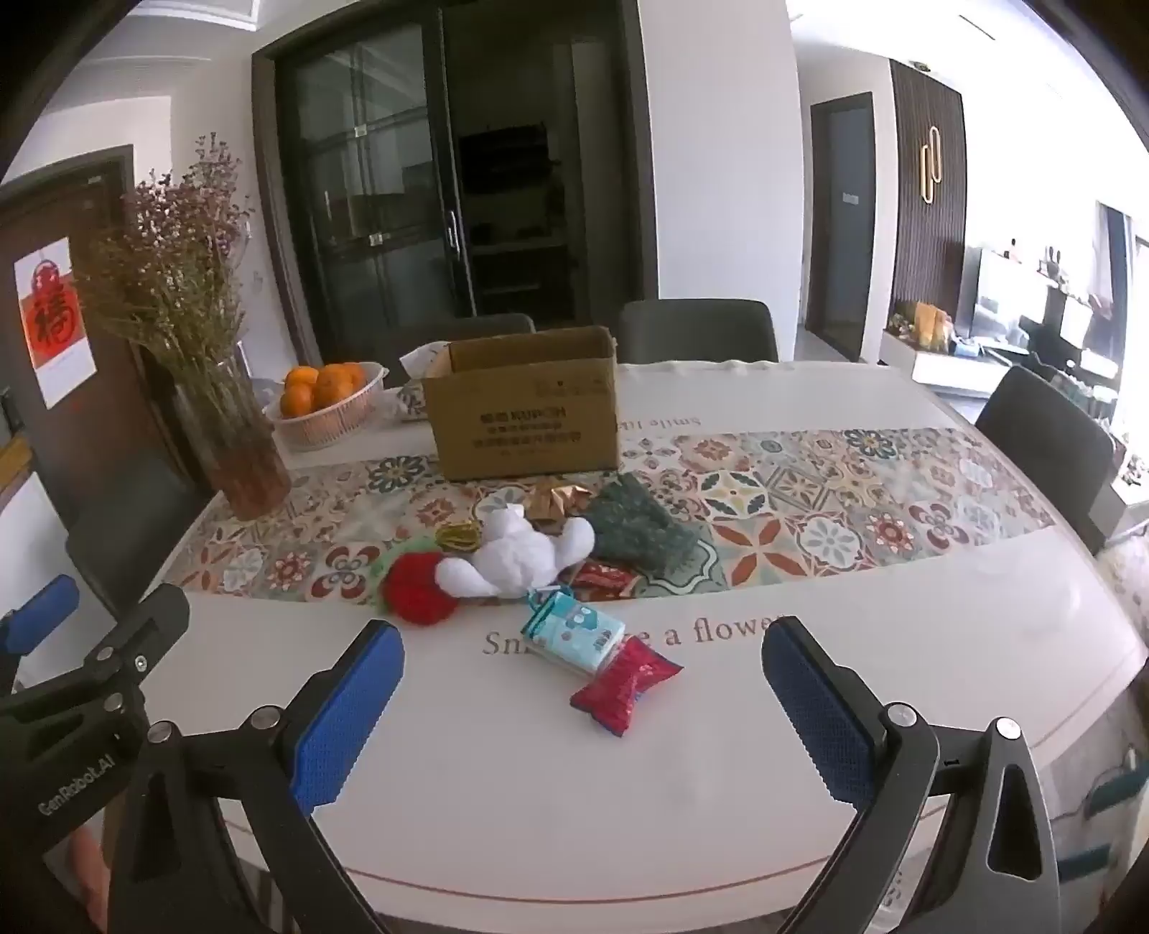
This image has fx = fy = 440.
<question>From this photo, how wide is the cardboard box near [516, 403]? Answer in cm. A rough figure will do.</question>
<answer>approx. 23 centimeters</answer>
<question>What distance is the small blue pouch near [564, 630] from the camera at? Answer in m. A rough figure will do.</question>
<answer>approx. 0.35 meters</answer>
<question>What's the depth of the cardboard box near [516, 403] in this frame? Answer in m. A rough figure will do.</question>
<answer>approx. 0.51 meters</answer>
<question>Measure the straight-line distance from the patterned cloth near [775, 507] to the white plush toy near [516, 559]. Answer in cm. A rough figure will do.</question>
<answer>approx. 31 centimeters</answer>
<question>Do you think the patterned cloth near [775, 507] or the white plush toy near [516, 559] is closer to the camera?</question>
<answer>the white plush toy</answer>
